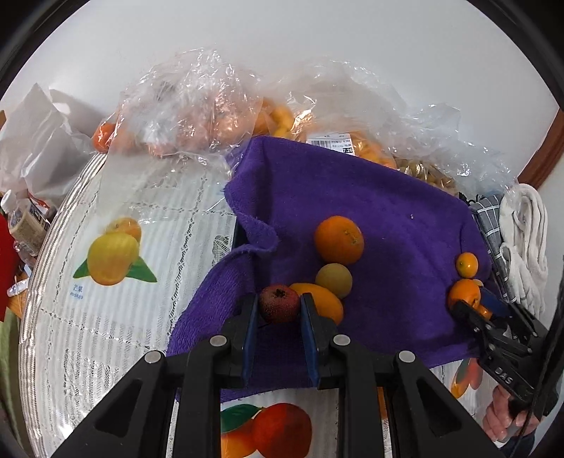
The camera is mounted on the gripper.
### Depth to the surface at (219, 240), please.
It's about 6.8 inches away.

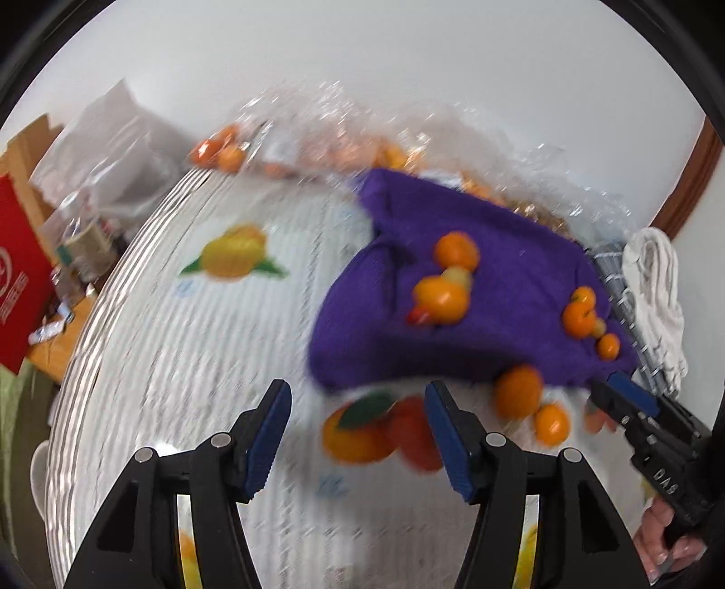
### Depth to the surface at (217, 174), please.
It's about 10.5 inches away.

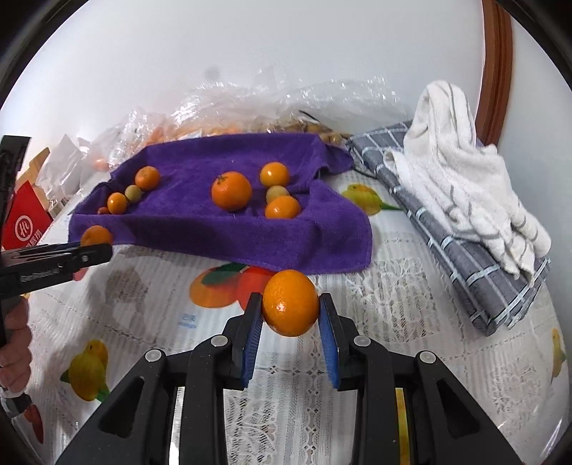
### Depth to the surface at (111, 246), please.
It's about 6.3 inches away.

